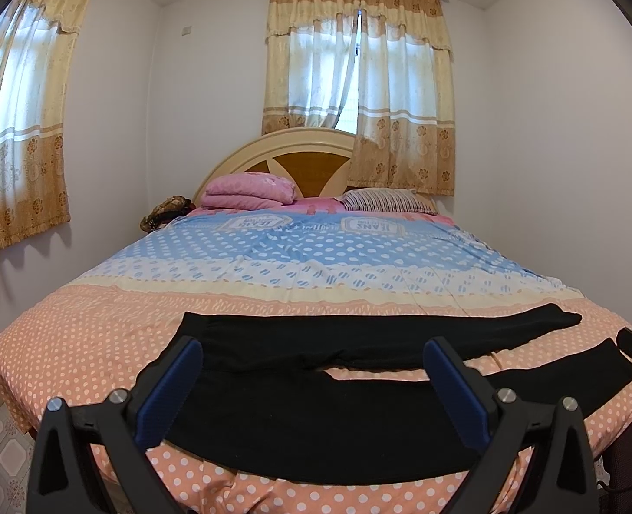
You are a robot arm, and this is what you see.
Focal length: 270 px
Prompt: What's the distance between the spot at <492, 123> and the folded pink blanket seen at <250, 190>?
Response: 208cm

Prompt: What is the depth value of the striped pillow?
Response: 166cm

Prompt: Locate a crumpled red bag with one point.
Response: I can't answer that: there isn't a crumpled red bag in the photo.

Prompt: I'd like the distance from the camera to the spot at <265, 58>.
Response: 166cm

